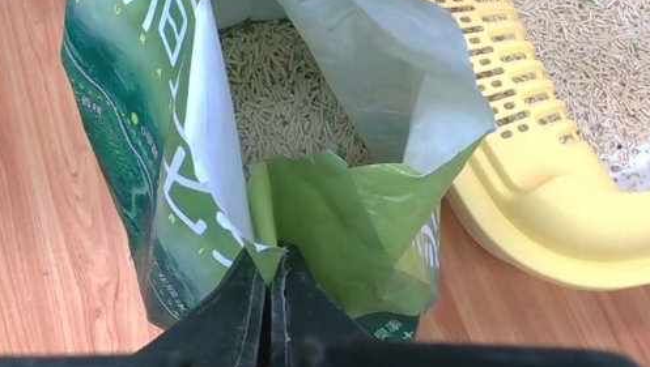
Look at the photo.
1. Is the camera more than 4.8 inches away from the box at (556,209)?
yep
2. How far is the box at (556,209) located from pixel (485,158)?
3.7 centimetres or so.
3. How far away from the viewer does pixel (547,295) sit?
Estimated at 34.4 centimetres.
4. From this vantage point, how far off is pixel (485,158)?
Maybe 26.8 centimetres.
